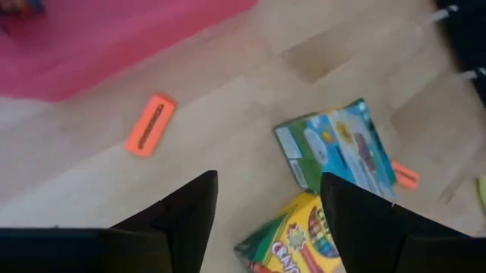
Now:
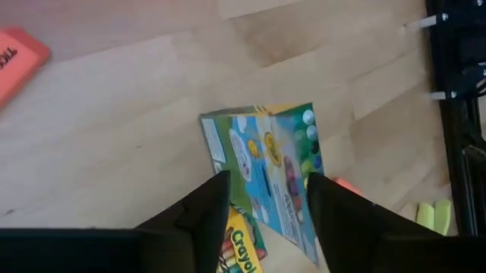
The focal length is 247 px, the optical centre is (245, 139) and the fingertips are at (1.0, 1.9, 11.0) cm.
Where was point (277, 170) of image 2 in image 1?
[350, 145]
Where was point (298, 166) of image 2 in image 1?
[367, 136]
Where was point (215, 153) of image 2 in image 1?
[290, 153]
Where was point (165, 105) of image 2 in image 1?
[247, 125]
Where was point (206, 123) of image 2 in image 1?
[280, 132]
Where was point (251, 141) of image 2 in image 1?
[325, 132]
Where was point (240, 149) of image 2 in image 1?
[315, 141]
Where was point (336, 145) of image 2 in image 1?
[383, 134]
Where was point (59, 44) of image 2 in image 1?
[181, 96]
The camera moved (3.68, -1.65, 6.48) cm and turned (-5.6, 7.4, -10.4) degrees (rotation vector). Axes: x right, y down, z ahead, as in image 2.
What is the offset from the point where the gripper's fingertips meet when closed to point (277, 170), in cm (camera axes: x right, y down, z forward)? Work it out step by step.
Match in image 1: (350, 145)
Lens distortion: small
With the camera's turn undone = (350, 145) rotated by (5.6, -7.4, 10.4) degrees = (314, 136)
Shift in x = 314 - 277 = 37 px
Pixels from centre = 314 - 245 = 69 px
Depth = (focal length * move right - pixels from centre * move ahead) / shift = (247 * 3.68 - 69 * 6.48) / 37 = (908.96 - 447.12) / 37 = 461.84 / 37 = 12.5 cm
Right of the camera = (x - centre x) * depth / focal length = (277 - 245) * 12.5 / 247 = 1.6 cm
Down from the camera = (y - centre y) * depth / focal length = (170 - 139) * 12.5 / 247 = 1.6 cm
From the fingertips = (right, down, depth) - fingertips = (1.6, 1.6, 12.5) - (1.0, 1.9, 11.0) = (0.6, -0.3, 1.5) cm
Would closing now pinch that exact spot? no
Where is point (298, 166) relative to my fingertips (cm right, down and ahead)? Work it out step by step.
Match in image 1: (367, 136)
Lens distortion: small
With the camera's turn undone = (367, 136) rotated by (5.6, -7.4, 10.4) degrees = (331, 131)
Shift in y = 131 - 166 = -35 px
Pixels from centre = 131 - 139 = -8 px
Depth = (focal length * move down - pixels from centre * move ahead) / shift = (247 * (-1.65) - (-8) * 6.48) / (-35) = (-407.55 - (-51.84)) / (-35) = -355.71 / (-35) = 10.2 cm
Right of the camera = (x - centre x) * depth / focal length = (298 - 245) * 10.2 / 247 = 2.2 cm
Down from the camera = (y - centre y) * depth / focal length = (166 - 139) * 10.2 / 247 = 1.1 cm
From the fingertips = (right, down, depth) - fingertips = (2.2, 1.1, 10.2) - (1.0, 1.9, 11.0) = (1.2, -0.8, -0.8) cm
Would closing now pinch that exact spot? yes
